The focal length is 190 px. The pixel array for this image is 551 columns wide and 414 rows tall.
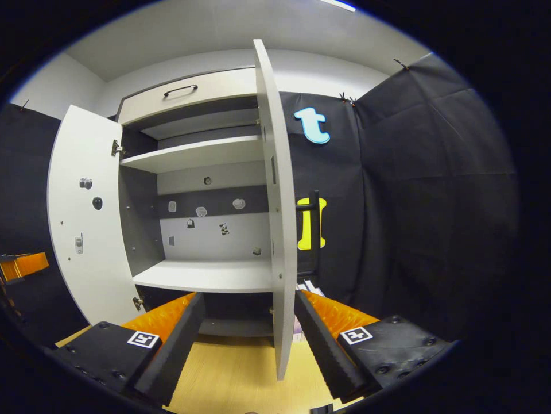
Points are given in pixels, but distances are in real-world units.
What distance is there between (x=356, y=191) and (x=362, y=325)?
3.106ft

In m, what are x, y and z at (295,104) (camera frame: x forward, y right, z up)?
(0.897, 0.141, 0.655)

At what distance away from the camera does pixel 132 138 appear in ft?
1.615

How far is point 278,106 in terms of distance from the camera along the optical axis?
0.188 metres

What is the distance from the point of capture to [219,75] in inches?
17.75

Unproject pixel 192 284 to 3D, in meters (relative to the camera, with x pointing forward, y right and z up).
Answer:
(0.474, -0.245, -0.270)

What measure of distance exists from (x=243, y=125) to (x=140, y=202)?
563 mm

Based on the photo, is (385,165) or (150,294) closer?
(150,294)

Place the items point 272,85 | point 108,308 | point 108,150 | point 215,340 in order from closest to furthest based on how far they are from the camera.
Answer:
point 272,85
point 108,308
point 108,150
point 215,340

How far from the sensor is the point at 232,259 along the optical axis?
0.730 metres

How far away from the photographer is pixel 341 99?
929 millimetres

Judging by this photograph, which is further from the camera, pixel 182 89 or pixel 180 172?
pixel 180 172

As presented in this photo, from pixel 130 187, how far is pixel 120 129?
250 millimetres

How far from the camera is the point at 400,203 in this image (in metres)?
0.786

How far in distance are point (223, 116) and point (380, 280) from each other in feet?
3.885

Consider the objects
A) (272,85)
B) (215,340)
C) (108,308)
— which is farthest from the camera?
(215,340)

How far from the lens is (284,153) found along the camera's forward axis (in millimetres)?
186

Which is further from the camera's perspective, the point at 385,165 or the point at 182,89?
the point at 385,165

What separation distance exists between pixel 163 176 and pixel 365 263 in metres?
1.163

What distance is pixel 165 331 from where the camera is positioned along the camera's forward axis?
70 mm

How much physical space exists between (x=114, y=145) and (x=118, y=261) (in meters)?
0.429

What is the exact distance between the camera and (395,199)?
32.03 inches

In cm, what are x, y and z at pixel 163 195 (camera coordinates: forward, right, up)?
(70.3, -49.0, 6.0)
